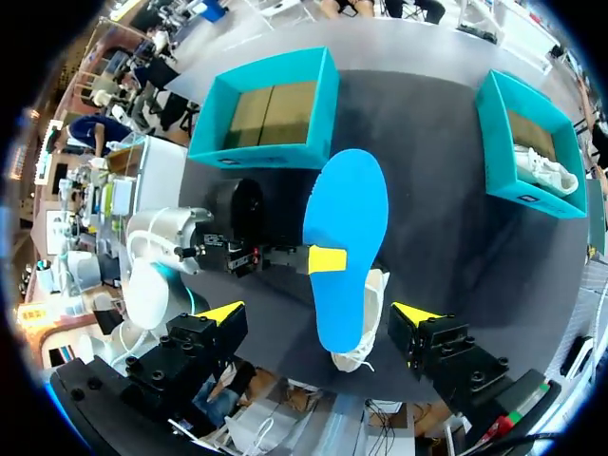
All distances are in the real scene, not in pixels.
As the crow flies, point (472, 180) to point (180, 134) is 268.1 cm.
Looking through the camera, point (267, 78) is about 46.6 cm away.
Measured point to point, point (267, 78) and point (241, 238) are 55.7 cm apart.
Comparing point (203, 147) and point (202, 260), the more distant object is point (203, 147).
